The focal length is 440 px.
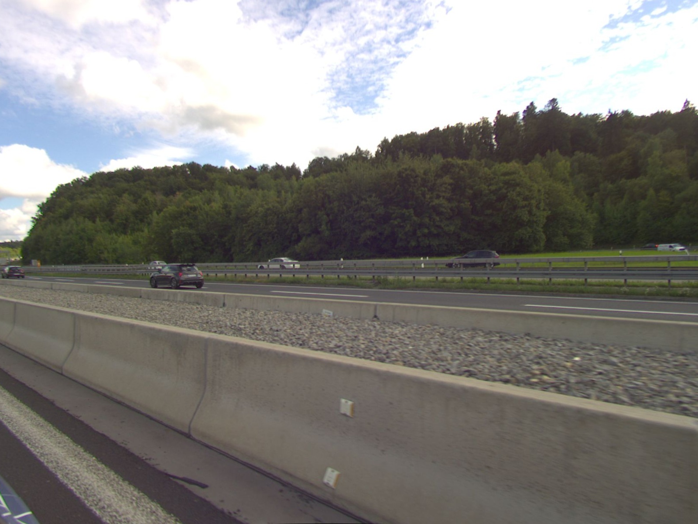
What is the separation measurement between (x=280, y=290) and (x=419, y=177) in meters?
45.4

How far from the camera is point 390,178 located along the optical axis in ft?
221

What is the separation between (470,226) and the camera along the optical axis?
65057 mm

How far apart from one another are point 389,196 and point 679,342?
63129 millimetres

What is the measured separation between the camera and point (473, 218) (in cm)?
6366

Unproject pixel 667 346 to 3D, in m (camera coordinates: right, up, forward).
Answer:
(2.67, -0.69, 3.76)

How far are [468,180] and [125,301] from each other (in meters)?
62.4

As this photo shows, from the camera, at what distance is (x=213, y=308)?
7553 mm

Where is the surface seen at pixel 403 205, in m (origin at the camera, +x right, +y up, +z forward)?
(8.01, 8.18, 64.97)

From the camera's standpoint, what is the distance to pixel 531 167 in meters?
71.9

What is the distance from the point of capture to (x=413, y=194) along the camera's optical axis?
63.3m

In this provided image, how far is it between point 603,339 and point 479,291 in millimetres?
15873

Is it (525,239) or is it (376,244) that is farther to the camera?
(376,244)

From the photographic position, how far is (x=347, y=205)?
6677 cm

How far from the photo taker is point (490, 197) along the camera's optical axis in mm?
63161

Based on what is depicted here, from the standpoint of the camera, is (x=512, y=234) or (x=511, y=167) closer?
(x=512, y=234)

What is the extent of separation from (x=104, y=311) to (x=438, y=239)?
59.0 m

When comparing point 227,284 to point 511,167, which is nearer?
point 227,284

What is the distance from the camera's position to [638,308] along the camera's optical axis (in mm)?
12250

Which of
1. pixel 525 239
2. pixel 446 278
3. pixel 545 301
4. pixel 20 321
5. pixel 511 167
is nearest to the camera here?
pixel 20 321

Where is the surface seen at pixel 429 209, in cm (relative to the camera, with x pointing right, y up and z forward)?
(1164, 731, 6316)

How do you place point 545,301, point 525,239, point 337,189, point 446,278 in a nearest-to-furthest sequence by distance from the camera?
point 545,301 → point 446,278 → point 525,239 → point 337,189

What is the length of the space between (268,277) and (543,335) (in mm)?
32708
